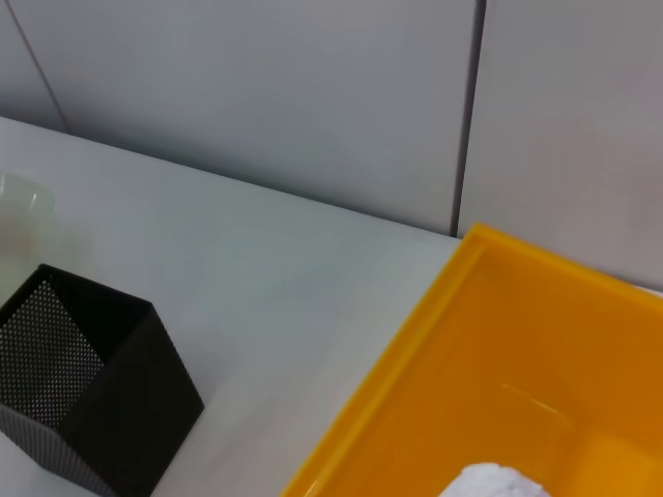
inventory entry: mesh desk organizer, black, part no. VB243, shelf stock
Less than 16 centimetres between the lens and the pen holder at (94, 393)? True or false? false
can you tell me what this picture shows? a black mesh holder and an orange plastic bin with something white inside sit on a pale surface in front of light grey panels, with a pale translucent object at the left edge.
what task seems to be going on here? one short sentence it looks like items are being put into or taken out of a bin, though the photo doesn't make it certain.
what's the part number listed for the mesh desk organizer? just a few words part no. VB243
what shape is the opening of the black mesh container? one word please square
